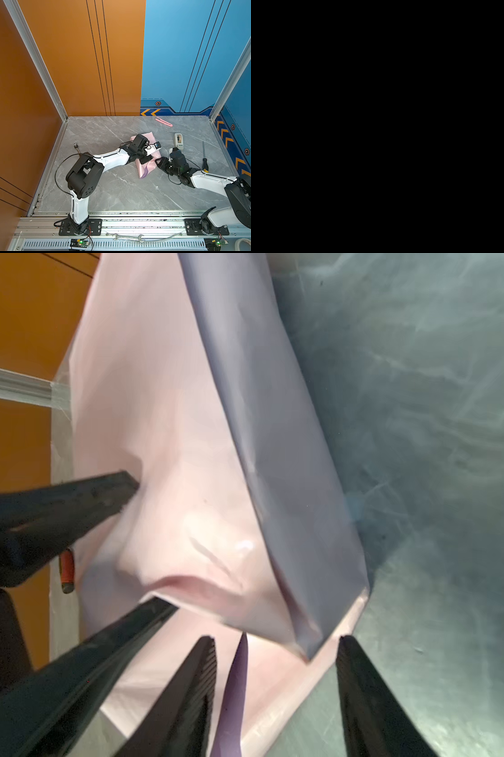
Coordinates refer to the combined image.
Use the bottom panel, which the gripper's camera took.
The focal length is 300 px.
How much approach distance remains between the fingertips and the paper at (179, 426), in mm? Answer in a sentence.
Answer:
The axial distance from the jaws to the paper at (179, 426) is 32 millimeters.
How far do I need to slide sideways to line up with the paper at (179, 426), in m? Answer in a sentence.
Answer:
The horizontal offset in the image from the tool tip to the paper at (179, 426) is 0.029 meters left.
